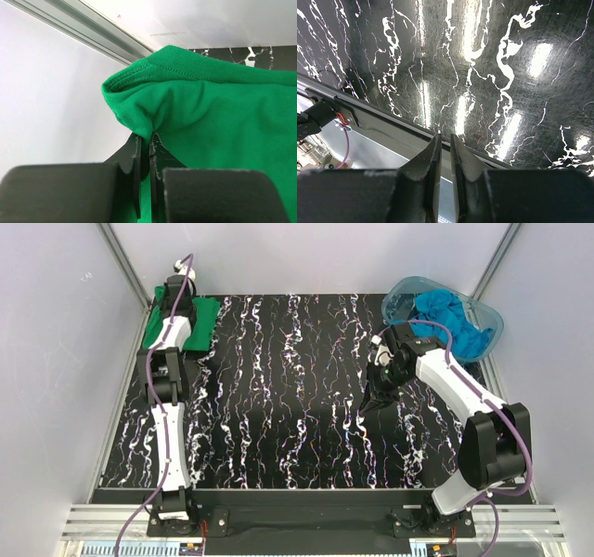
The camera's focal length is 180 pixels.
(1) Work out how far the wall rail at pixel column 83, row 28 is from the camera's viewpoint. Answer in a sentence.
Solution: Measured from the camera, the wall rail at pixel column 83, row 28 is 202 mm away.
(2) Which of the two, the point at column 126, row 119 or the point at column 96, row 54, is further from the camera? Answer in a sentence.
Solution: When the point at column 126, row 119 and the point at column 96, row 54 are compared by camera distance, the farther is the point at column 96, row 54.
(3) I'm trying to tell which is farther from the camera, the point at column 105, row 127 or the point at column 247, row 20. Answer in a sentence.
Solution: From the camera's viewpoint, the farther of the point at column 105, row 127 and the point at column 247, row 20 is the point at column 105, row 127.
(4) The point at column 102, row 117 is less than 200 mm from camera, true?
Solution: nope
(5) For this image, determine the depth of the point at column 256, row 63. Answer in a sentence.
Solution: By my estimate, the point at column 256, row 63 is 172 mm from the camera.
(6) What's the camera depth reading for the point at column 72, row 91? Answer in a sentence.
Solution: By my estimate, the point at column 72, row 91 is 218 mm from the camera.
(7) Please give distance of the wall rail at pixel column 83, row 28 from the point at column 256, row 63. Answer in a sentence.
Solution: distance from the wall rail at pixel column 83, row 28 to the point at column 256, row 63 is roughly 185 mm
(8) Using depth, how far is the point at column 126, row 119 from the point at column 105, row 127? Answer in a sentence.
Solution: Taking depth into account, the point at column 126, row 119 and the point at column 105, row 127 are 151 mm apart.
